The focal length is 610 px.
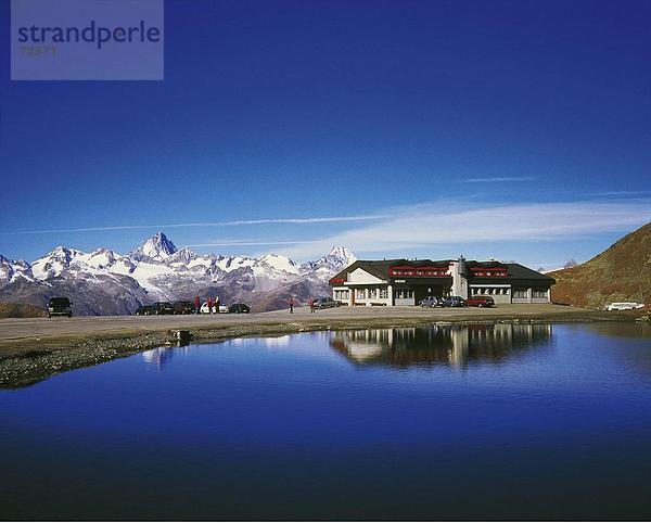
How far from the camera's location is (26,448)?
19.1 m

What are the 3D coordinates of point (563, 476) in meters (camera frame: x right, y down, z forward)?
(6.30, 5.69, 16.19)

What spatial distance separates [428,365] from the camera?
36.4 m

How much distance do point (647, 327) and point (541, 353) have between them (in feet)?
113

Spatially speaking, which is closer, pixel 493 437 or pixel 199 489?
pixel 199 489

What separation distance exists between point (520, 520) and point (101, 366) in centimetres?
2909

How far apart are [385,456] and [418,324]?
51.1 metres

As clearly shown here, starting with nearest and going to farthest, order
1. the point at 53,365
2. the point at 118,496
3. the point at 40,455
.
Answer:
the point at 118,496 → the point at 40,455 → the point at 53,365

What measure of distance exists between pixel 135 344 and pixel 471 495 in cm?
3562

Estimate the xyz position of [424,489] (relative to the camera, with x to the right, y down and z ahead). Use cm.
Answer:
(247, 568, 1522)

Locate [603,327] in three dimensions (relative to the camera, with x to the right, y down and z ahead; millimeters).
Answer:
(31955, 7537, 70312)

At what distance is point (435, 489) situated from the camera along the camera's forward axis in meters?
15.2

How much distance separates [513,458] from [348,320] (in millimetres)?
53568

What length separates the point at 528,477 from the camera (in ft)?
52.9

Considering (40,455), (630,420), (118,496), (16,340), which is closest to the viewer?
(118,496)

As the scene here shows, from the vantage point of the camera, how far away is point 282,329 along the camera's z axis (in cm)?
6225

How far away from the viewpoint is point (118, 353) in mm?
41906

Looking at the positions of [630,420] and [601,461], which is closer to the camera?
[601,461]

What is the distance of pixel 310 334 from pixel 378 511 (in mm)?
45449

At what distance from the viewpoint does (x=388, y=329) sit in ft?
212

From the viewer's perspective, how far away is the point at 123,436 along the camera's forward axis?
20547 mm

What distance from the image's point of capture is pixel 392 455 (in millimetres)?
18172

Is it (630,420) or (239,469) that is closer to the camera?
(239,469)
